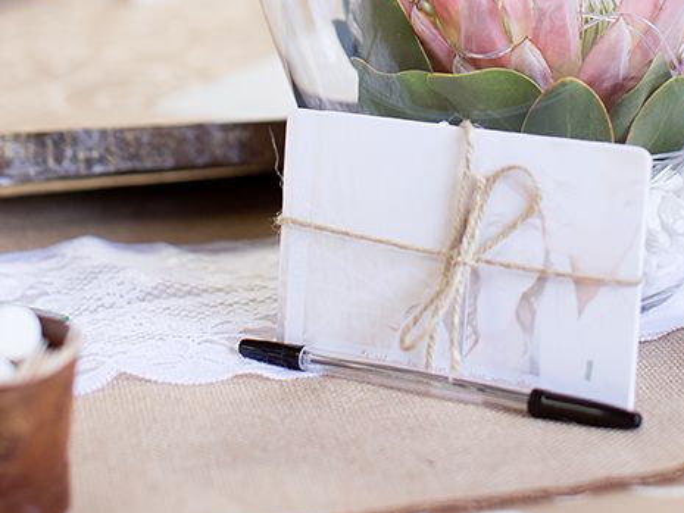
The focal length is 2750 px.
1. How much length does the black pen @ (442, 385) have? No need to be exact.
151mm
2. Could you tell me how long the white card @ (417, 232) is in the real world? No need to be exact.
135mm
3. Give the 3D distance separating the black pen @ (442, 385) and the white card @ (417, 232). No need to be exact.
58mm
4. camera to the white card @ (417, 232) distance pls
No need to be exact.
1021mm
